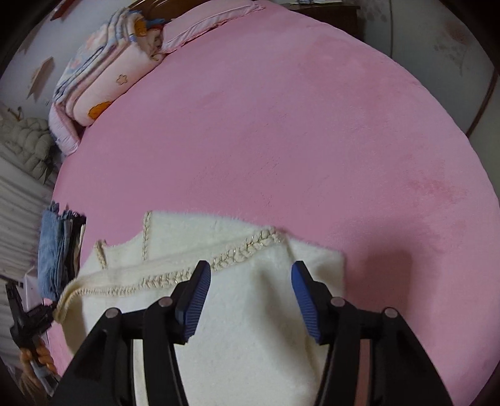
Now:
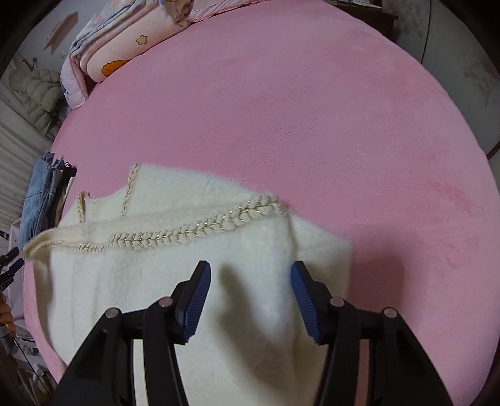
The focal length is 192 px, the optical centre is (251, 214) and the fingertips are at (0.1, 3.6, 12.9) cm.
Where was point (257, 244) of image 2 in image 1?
[264, 269]
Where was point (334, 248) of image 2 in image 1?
[328, 261]
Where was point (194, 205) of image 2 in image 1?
[208, 244]
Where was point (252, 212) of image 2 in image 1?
[256, 245]
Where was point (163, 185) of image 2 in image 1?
[177, 229]
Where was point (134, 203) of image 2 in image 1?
[154, 247]
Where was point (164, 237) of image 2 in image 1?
[188, 274]
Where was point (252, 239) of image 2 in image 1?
[260, 266]
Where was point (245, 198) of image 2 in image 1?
[249, 233]
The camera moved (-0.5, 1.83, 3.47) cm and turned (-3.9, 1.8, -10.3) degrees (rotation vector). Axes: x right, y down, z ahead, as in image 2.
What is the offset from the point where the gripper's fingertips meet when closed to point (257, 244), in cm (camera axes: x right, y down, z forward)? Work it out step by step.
In image 1: (264, 269)
Lens distortion: too large to triangulate
Estimated depth ≈ 15.1 cm
Right of the camera = (x - centre x) · depth / focal length = (257 - 251) · 15.1 / 192 = 0.5 cm
Down from the camera = (y - centre y) · depth / focal length = (244 - 214) · 15.1 / 192 = 2.4 cm
From the fingertips = (right, down, depth) - fingertips = (0.5, 2.4, 15.1) - (0.1, 3.6, 12.9) = (0.4, -1.2, 2.2) cm
Would the fingertips close on that exact spot? no
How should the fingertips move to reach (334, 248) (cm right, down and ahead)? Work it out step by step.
In image 1: (328, 261)
Lens distortion: small
Without the rotation = (328, 261) rotated by (3.9, -1.8, 10.3) degrees = (312, 259)
Shift in x = 312 - 334 = -22 px
Pixels from centre = 312 - 251 = 61 px
Depth = (focal length · move right - pixels from centre · move ahead) / shift = (192 · (-0.5) - 61 · 3.47) / (-22) = (-96 - 211.67) / (-22) = -307.67 / (-22) = 14.0 cm
Right of the camera ≈ 6.6 cm
Down from the camera ≈ 2.6 cm
From the fingertips = (right, down, depth) - fingertips = (6.6, 2.6, 14.0) - (0.1, 3.6, 12.9) = (6.5, -1.0, 1.1) cm
Would the fingertips close on that exact spot? no
